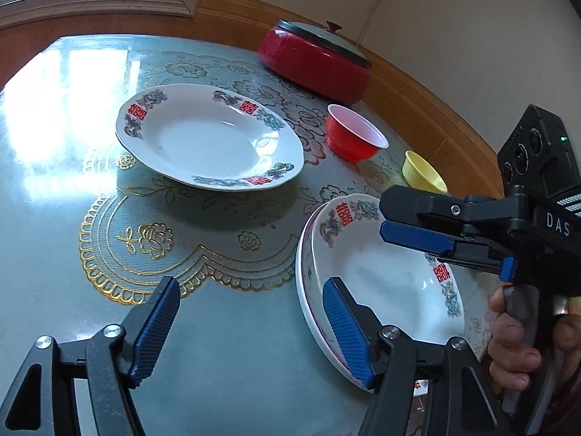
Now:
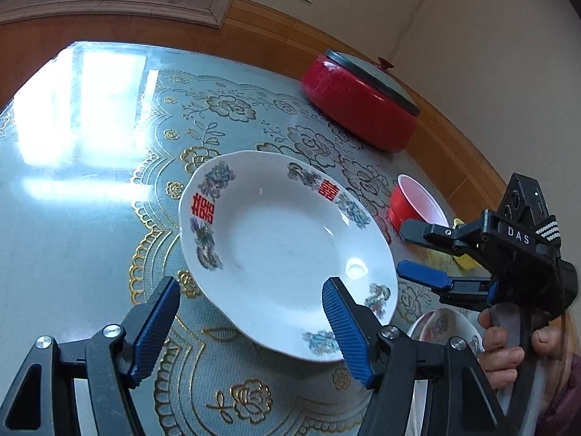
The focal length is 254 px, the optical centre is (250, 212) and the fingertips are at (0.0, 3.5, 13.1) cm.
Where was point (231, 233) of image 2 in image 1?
[158, 131]
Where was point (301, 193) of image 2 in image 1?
[225, 111]
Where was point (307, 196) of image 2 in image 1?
[230, 113]
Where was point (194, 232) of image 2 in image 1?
[126, 120]
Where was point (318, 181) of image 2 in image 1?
[239, 102]
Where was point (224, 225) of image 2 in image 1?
[153, 126]
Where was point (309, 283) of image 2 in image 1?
[225, 163]
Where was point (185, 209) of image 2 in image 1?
[123, 109]
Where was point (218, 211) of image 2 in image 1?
[149, 116]
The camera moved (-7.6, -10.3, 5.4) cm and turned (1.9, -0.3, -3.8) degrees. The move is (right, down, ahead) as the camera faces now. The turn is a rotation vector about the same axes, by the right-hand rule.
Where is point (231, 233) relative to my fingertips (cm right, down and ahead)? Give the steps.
In image 1: (158, 131)
Lens distortion: too large to triangulate
Estimated depth ≈ 20.7 cm
Right of the camera = (x - centre x) × depth / focal length = (231 - 250) × 20.7 / 254 = -1.5 cm
Down from the camera = (y - centre y) × depth / focal length = (233 - 212) × 20.7 / 254 = 1.7 cm
Offset = (right, down, depth) - fingertips = (-1.5, 1.7, 20.7) - (0.0, 3.5, 13.1) = (-1.5, -1.8, 7.6) cm
Between the fingers? no
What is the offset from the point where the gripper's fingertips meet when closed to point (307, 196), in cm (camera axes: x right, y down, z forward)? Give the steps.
In image 1: (230, 113)
Lens distortion: too large to triangulate
Estimated depth ≈ 26.1 cm
Right of the camera ≈ 6.0 cm
Down from the camera ≈ -1.7 cm
Offset = (right, down, depth) - fingertips = (6.0, -1.7, 26.1) - (0.0, 3.5, 13.1) = (6.0, -5.2, 13.0) cm
Between the fingers? no
